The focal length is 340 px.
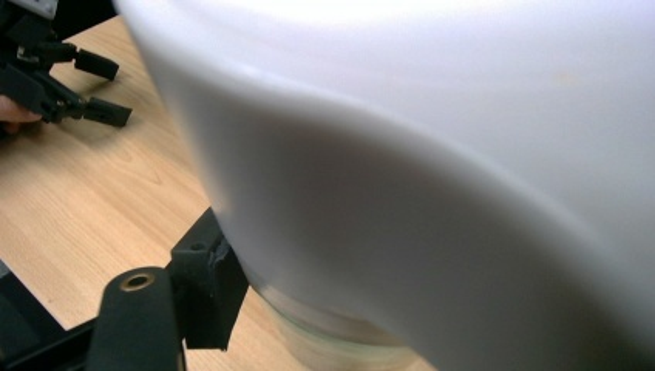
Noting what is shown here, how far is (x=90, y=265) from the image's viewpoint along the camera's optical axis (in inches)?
10.42

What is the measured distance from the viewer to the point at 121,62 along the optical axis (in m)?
0.428

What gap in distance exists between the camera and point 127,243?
0.276 metres

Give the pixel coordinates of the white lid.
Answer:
[431, 169]

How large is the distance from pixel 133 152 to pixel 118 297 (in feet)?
1.043

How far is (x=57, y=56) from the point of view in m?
0.349

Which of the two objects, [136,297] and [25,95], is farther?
[25,95]

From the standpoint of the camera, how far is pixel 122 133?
352 mm

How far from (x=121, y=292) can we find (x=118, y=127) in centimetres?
35.5

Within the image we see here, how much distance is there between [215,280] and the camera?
0.073 metres

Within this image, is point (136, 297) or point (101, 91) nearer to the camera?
point (136, 297)

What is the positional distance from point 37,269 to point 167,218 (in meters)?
0.101

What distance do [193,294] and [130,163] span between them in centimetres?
30.5

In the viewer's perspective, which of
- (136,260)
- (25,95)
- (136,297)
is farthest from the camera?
(25,95)

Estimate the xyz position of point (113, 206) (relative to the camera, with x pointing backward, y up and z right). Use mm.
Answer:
(-297, -17, -190)

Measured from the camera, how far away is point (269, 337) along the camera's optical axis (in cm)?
22.9

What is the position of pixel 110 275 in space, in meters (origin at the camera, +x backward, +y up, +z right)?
(-0.259, -0.069, -0.168)

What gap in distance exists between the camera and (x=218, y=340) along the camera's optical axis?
75mm
